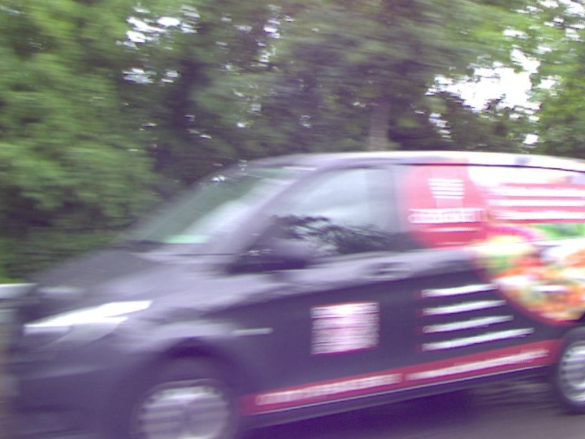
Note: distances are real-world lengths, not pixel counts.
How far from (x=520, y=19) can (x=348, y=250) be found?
7.72 m

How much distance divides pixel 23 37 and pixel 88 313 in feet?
25.2

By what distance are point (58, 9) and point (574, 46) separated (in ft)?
22.6

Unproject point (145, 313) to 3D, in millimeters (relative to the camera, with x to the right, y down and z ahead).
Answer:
(-800, 490, 4410)

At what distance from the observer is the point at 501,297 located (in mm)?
5576

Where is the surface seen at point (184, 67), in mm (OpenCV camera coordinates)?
(-1728, -2339, 12836)

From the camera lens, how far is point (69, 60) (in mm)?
11102

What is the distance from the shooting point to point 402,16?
916 centimetres

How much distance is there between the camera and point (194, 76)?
1292 cm

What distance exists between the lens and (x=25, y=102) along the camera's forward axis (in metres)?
10.1

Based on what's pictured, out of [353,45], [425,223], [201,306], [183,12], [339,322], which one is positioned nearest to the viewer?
[201,306]

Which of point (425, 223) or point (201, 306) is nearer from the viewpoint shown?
point (201, 306)

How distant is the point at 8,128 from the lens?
10.2 meters

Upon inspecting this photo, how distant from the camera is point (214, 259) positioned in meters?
4.68

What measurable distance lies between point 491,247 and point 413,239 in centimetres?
63

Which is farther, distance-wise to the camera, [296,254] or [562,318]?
[562,318]

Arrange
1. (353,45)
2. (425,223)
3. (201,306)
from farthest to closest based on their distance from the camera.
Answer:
(353,45)
(425,223)
(201,306)

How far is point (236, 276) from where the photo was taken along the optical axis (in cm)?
467

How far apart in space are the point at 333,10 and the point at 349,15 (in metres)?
0.26

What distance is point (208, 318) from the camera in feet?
15.2

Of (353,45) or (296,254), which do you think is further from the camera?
(353,45)

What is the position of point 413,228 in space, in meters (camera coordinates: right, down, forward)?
(0.81, 0.06, 5.33)

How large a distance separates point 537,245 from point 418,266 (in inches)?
43.1
